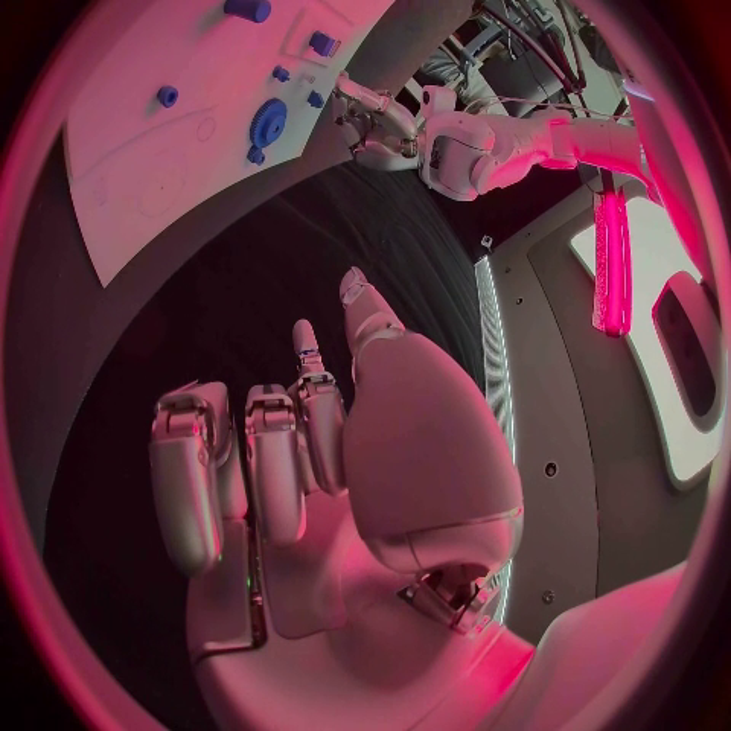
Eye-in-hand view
Q: Point (462, 280) — depth in m?
A: 1.94 m.
Q: Point (204, 188) or point (463, 337), which one's closer?
A: Point (204, 188).
Q: What's the camera depth reading for point (440, 252) in m?
A: 1.74 m.
Q: Work out how far point (513, 230) is from the camera's viewpoint. Measure in m.
A: 2.16 m.
Q: Next: point (513, 425) or point (236, 169), which is closer to the camera?
A: Point (236, 169).
